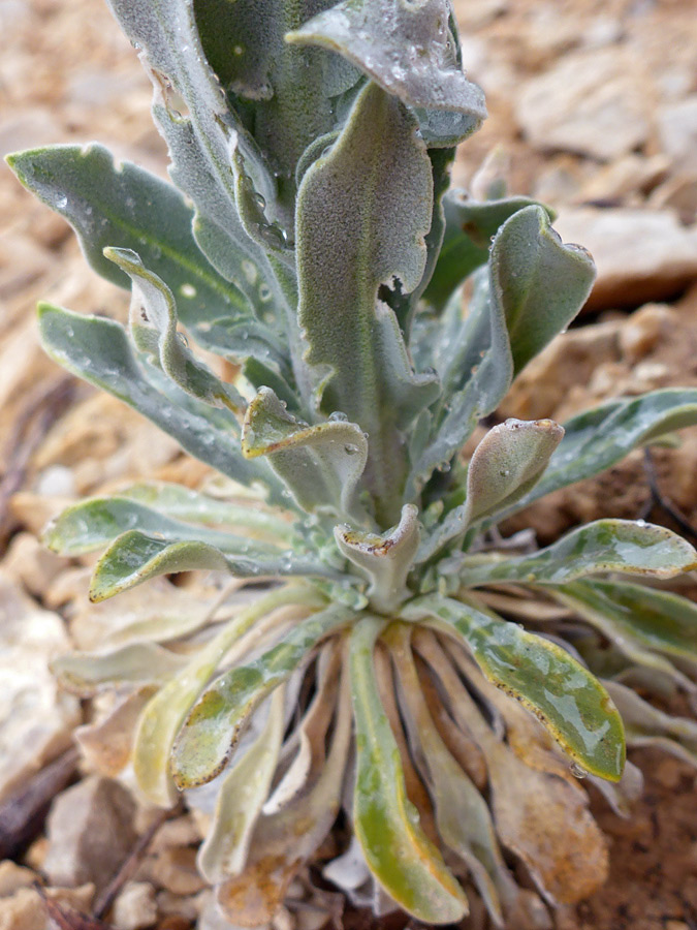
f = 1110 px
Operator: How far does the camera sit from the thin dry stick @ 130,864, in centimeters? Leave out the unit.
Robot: 22.2
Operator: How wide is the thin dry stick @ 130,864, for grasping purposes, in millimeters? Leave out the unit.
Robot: 3
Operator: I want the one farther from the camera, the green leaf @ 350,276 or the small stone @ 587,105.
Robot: small stone
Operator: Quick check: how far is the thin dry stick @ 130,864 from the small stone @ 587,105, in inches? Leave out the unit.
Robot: 11.5
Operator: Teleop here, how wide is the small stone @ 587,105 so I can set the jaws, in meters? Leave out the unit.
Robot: 0.038
